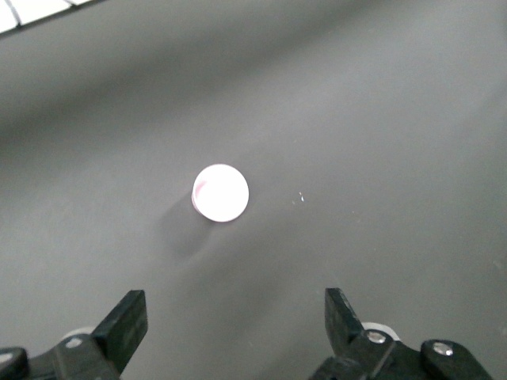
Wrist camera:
breadth of the pink cup: 8cm
distance from camera to the pink cup: 42cm
